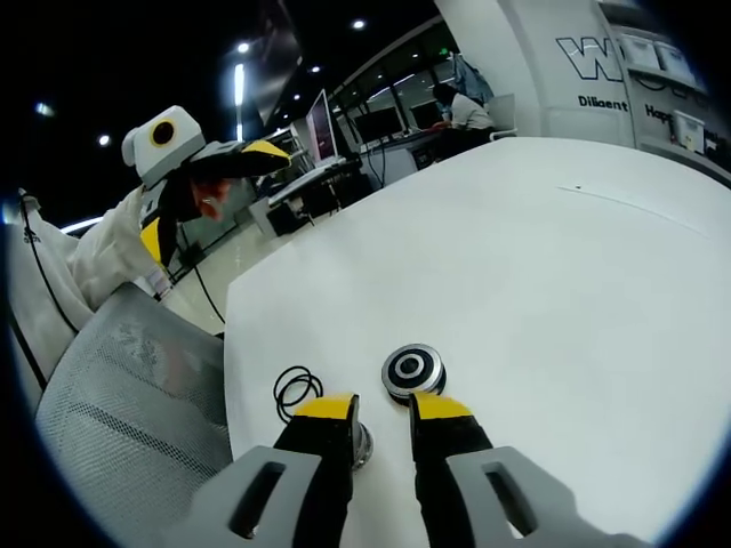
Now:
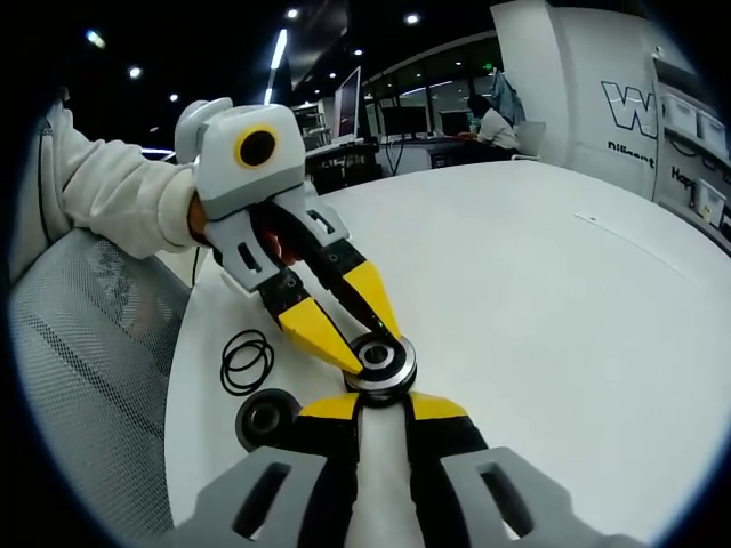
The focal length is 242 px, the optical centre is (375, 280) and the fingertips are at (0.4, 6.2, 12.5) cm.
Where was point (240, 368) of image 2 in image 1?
[293, 402]
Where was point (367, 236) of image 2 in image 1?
[370, 255]
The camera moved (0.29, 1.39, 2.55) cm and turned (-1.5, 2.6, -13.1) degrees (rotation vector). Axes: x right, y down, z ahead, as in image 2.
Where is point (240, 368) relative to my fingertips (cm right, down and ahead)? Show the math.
Match in image 1: (293, 402)
Lens distortion: too large to triangulate
Depth ≈ 15.1 cm
Right of the camera ≈ -10.0 cm
Down from the camera ≈ 6.5 cm
From the fingertips = (right, down, depth) − fingertips = (-10.0, 6.5, 15.1) − (0.4, 6.2, 12.5) = (-10.4, 0.3, 2.6) cm
Between the fingers? no
